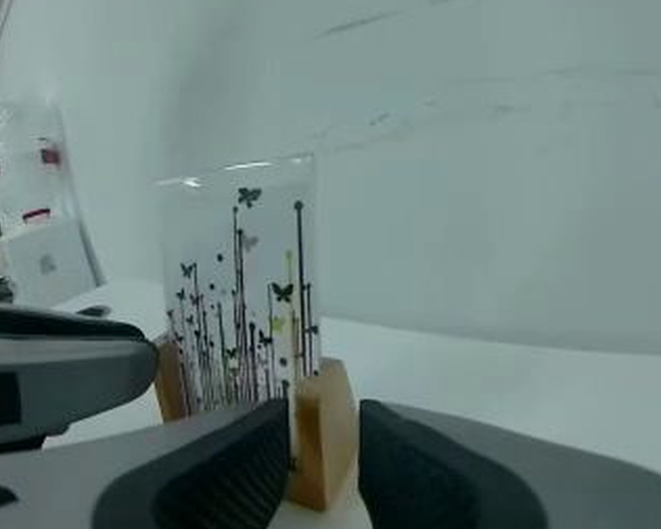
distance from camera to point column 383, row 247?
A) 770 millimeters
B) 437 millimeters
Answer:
B
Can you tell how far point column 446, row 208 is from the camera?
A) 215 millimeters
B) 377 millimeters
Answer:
B
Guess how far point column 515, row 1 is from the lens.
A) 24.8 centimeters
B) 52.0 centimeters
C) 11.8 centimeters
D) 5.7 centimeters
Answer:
A
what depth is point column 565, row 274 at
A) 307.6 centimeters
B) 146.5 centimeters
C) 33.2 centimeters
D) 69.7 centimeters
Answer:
C
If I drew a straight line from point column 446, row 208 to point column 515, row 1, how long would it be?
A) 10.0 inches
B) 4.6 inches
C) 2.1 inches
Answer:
A
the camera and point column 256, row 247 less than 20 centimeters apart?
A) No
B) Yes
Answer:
B
